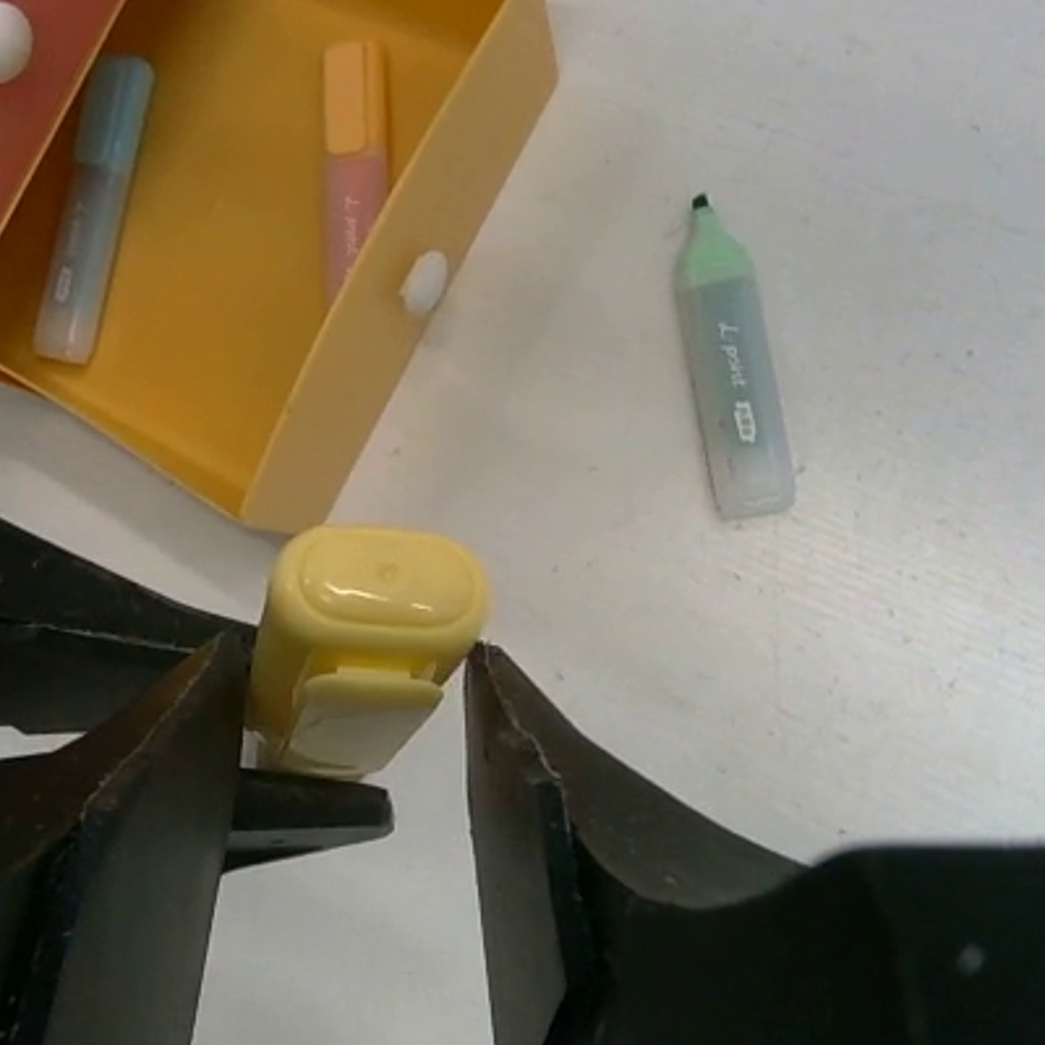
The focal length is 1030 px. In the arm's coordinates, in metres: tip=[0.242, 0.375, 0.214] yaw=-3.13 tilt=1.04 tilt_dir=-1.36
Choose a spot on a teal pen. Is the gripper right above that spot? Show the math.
Teal pen: pixel (743, 424)
Spot straight below the gripper: (573, 679)
Gap right in the image ≈ 0.056 m
Gap up in the image ≈ 0.076 m
Image right, in the arm's axes = (cos(yaw), sin(yaw)) = (cos(-3.13), sin(-3.13)) = (-1.000, -0.012)
Image up, in the arm's axes = (-sin(yaw), cos(yaw)) = (0.012, -1.000)
Move = gap right × image right + gap up × image up = 0.056 × (-1.000, -0.012) + 0.076 × (0.012, -1.000) = (-0.055, -0.077) m
Target = tip + move = (0.242, 0.375) + (-0.055, -0.077) = (0.187, 0.298) m
Distance to move = √((-0.055)² + (-0.077)²) = 0.095 m
Lined up (within 0.02 m)? 0.095 ≥ 0.02, so no
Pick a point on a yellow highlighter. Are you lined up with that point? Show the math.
Yellow highlighter: pixel (377, 612)
Spot straight below the gripper: (573, 679)
Gap right in the image ≈ 0.020 m (as if seen from straight overhead; perspective puts the point's pixel left of the landing spot)
Gap up in the image ≈ 0.005 m
Image right, in the arm's axes = (cos(yaw), sin(yaw)) = (cos(-3.13), sin(-3.13)) = (-1.000, -0.012)
Image up, in the arm's axes = (-sin(yaw), cos(yaw)) = (0.012, -1.000)
Move = gap right × image right + gap up × image up = 0.020 × (-1.000, -0.012) + 0.005 × (0.012, -1.000) = (-0.020, -0.005) m
Target = tip + move = (0.242, 0.375) + (-0.020, -0.005) = (0.222, 0.370) m
Distance to move = √((-0.020)² + (-0.005)²) = 0.021 m
Lined up (within 0.02 m)? 0.021 ≥ 0.02, so no
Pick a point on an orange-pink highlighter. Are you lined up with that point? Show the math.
Orange-pink highlighter: pixel (353, 69)
Spot straight below the gripper: (573, 679)
Gap right in the image ≈ -0.068 m
Gap up in the image ≈ 0.209 m
Image right, in the arm's axes = (cos(yaw), sin(yaw)) = (cos(-3.13), sin(-3.13)) = (-1.000, -0.012)
Image up, in the arm's axes = (-sin(yaw), cos(yaw)) = (0.012, -1.000)
Move = gap right × image right + gap up × image up = -0.068 × (-1.000, -0.012) + 0.209 × (0.012, -1.000) = (0.071, -0.208) m
Target = tip + move = (0.242, 0.375) + (0.071, -0.208) = (0.313, 0.167) m
Distance to move = √(0.071² + (-0.208)²) = 0.220 m
Lined up (within 0.02 m)? 0.220 ≥ 0.02, so no
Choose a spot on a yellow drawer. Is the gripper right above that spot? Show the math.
Yellow drawer: pixel (244, 385)
Spot straight below the gripper: (573, 679)
Gap right in the image ≈ -0.117 m
Gap up in the image ≈ 0.105 m
Image right, in the arm's axes = (cos(yaw), sin(yaw)) = (cos(-3.13), sin(-3.13)) = (-1.000, -0.012)
Image up, in the arm's axes = (-sin(yaw), cos(yaw)) = (0.012, -1.000)
Move = gap right × image right + gap up × image up = -0.117 × (-1.000, -0.012) + 0.105 × (0.012, -1.000) = (0.118, -0.104) m
Target = tip + move = (0.242, 0.375) + (0.118, -0.104) = (0.360, 0.271) m
Distance to move = √(0.118² + (-0.104)²) = 0.157 m
Lined up (within 0.02 m)? 0.157 ≥ 0.02, so no
